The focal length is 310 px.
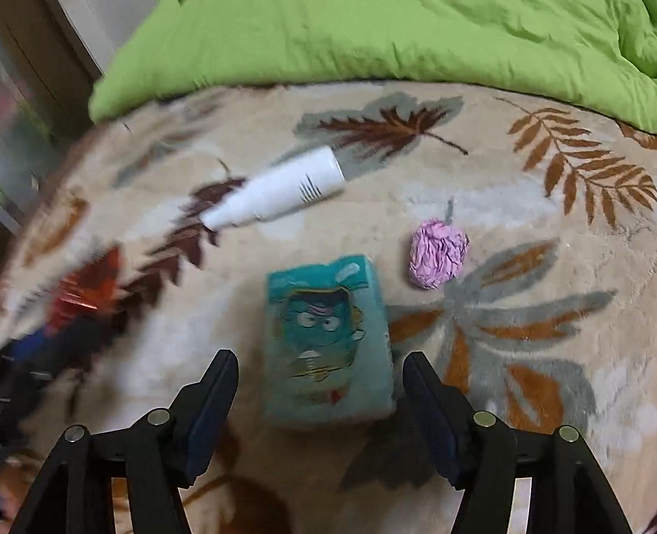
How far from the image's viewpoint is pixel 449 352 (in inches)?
5.20

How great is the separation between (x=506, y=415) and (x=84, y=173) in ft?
1.835

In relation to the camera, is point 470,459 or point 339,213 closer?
point 470,459

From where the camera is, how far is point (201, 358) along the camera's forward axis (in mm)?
159

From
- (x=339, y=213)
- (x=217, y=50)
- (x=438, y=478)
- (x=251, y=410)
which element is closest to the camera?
(x=438, y=478)

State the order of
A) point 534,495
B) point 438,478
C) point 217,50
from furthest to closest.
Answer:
point 217,50, point 438,478, point 534,495

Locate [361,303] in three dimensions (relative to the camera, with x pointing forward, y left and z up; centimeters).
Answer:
(13.1, -1.4, -1.6)

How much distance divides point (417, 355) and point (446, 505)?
2.70 inches

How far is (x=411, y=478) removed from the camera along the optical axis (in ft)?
0.344

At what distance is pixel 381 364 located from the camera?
0.115m

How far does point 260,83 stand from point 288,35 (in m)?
0.075

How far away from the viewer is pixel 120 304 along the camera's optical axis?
193 millimetres

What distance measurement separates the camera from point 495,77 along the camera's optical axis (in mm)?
233

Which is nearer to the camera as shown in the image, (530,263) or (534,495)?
(534,495)

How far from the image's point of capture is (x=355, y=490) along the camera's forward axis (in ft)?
0.348

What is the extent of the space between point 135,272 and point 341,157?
0.597 ft

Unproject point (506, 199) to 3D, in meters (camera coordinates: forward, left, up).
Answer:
(0.169, -0.112, 0.042)

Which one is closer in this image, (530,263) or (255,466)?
(255,466)

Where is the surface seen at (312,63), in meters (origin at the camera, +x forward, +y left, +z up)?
(0.296, 0.017, 0.229)

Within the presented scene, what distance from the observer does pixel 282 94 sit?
31.8cm

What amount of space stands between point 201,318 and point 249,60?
321mm

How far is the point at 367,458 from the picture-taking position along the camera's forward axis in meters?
0.114
